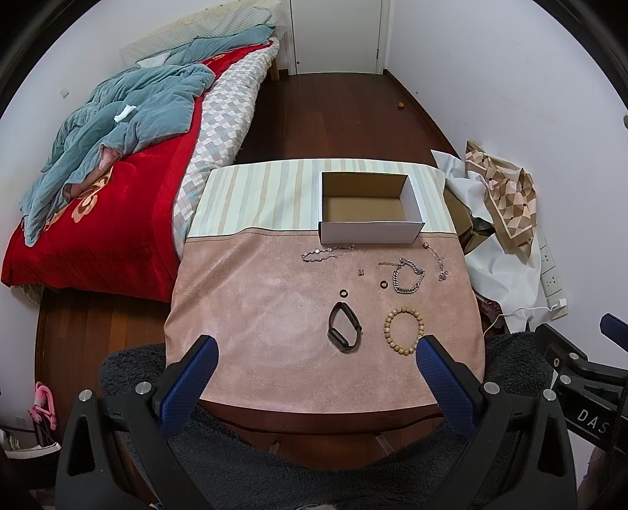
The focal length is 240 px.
depth of the pink cloth at (x=255, y=314)
=> 394 mm
distance from the point at (x=156, y=108) to the pink cloth at (x=255, y=314)?
=> 767 mm
What's the camera's distance to the point at (x=419, y=419)?
=> 312 mm
Report the point-to-point distance between the small charm at (x=360, y=272) and the point at (x=229, y=179).
=> 383 mm
How far is the small charm at (x=360, y=272) from me, looking through this camera?
=> 420 mm
Depth estimate for the point at (x=229, y=368), please.
=> 353 mm
